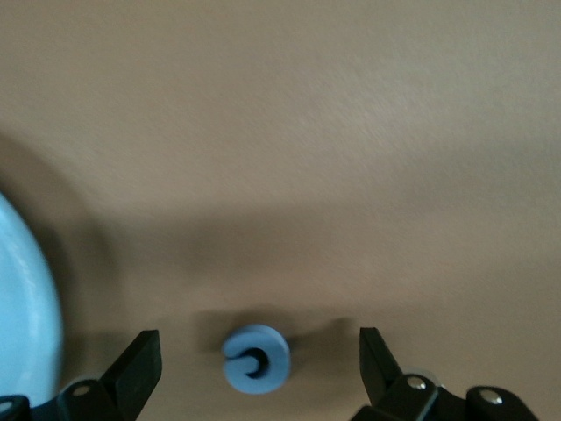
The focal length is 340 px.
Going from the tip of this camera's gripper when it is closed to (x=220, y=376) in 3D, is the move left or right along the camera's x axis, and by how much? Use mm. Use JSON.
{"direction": "left", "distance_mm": 20}

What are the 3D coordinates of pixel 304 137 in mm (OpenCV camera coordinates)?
(10, -34, 153)

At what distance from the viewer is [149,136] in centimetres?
15.5

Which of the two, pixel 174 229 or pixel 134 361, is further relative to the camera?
pixel 174 229

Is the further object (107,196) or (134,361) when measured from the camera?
(107,196)

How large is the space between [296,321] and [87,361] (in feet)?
0.350

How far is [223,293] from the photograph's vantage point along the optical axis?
162mm

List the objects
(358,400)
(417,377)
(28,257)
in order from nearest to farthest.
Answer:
(417,377) → (28,257) → (358,400)

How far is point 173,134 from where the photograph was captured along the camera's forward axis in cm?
15.5

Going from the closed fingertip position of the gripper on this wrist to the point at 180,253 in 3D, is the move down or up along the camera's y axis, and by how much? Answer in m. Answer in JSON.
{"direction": "up", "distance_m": 0.040}

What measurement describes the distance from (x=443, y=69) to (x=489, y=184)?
0.182ft

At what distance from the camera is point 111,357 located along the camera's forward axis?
167 millimetres

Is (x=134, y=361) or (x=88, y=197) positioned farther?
(x=88, y=197)

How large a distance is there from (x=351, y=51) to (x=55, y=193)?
15.1 cm

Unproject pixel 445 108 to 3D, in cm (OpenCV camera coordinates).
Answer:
(7.3, -4.6, 15.0)

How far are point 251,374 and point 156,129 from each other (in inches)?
4.86

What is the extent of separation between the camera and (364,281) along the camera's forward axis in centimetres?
15.9

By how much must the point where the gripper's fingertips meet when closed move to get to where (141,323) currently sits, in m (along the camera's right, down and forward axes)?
(-0.058, -0.005, 0.001)

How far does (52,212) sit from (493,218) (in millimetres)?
207

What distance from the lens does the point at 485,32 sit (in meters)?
0.146

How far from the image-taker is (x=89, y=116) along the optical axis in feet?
0.507

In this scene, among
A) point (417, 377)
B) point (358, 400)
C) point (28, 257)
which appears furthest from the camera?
point (358, 400)

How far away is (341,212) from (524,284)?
0.092 m

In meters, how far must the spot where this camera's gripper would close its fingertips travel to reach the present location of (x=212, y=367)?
0.029

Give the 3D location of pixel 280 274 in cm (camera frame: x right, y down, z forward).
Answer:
(-0.1, 3.0, 16.0)

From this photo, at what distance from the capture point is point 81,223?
16.0 cm

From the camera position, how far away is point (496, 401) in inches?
3.62
